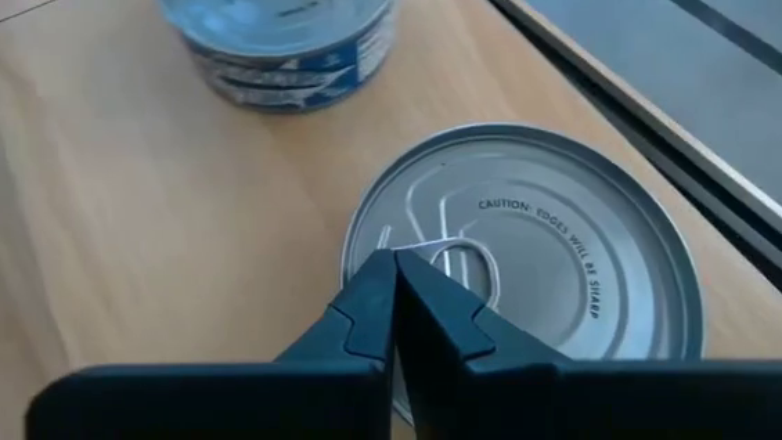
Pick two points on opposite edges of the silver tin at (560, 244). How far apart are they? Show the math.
Actual size ≈ 8.8 cm
Endpoints: (374, 183), (700, 290)
Size in pixels = sqrt((700 - 374)^2 + (290 - 183)^2) = 343 px
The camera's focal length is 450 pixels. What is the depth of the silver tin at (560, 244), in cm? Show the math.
Distance from the camera = focal length * actual size / size in pixels = 450 * 8.8 / 343 = 11.5 cm
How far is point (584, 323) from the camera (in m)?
0.114
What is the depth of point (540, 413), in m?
0.039
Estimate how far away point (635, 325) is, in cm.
11.3
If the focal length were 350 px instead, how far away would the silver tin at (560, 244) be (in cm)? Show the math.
Distance from the camera = focal length * actual size / size in pixels = 350 * 8.8 / 343 = 9.0 cm
